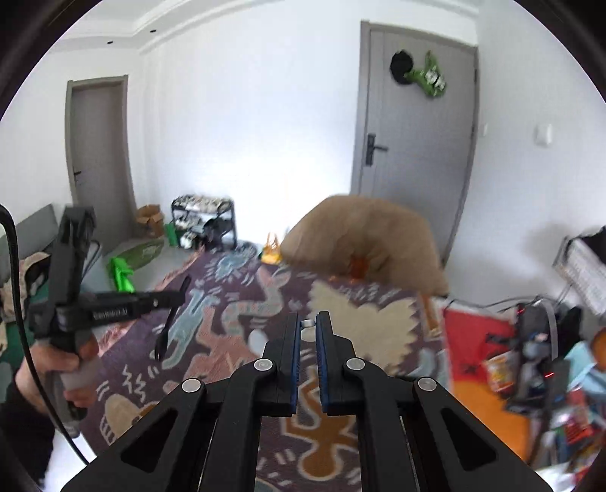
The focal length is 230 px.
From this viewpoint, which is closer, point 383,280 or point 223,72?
point 383,280

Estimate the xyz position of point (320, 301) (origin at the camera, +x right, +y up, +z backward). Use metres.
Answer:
(0.032, -0.096, -0.541)

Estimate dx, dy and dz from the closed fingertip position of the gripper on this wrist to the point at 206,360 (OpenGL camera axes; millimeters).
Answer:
(-185, -149, -247)

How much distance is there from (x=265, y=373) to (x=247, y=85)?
2046 mm

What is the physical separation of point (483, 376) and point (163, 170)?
287.8 centimetres

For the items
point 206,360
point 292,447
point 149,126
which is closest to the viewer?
point 292,447

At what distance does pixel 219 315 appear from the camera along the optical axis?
0.479 metres

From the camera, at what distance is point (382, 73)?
45.49 inches

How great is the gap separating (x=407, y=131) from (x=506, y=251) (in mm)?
1031

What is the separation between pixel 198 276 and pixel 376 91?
5.167ft

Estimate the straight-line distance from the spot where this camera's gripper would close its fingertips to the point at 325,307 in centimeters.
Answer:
40.3

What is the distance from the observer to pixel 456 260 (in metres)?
1.471

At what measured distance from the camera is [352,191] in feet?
5.504

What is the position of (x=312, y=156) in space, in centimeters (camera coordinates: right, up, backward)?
(4.4, 78.3, -163.4)

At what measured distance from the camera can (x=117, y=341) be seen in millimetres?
366

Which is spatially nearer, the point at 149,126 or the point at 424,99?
the point at 424,99

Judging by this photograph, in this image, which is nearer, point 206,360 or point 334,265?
point 206,360

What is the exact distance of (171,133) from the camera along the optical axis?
5.977 feet

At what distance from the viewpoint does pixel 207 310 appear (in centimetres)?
48.9

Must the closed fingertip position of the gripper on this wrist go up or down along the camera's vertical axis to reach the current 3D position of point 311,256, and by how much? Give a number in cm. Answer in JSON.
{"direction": "up", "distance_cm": 5.2}

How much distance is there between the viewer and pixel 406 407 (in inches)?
2.42

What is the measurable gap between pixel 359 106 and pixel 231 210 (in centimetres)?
139.9

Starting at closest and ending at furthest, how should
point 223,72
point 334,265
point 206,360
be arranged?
point 206,360, point 334,265, point 223,72

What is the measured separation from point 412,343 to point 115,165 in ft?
9.813

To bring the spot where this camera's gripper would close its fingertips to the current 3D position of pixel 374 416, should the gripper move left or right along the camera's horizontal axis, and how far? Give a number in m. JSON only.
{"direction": "right", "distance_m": 0.018}

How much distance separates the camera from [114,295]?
0.196 m

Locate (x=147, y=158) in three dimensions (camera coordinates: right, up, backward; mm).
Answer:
(-1836, 1182, -2046)
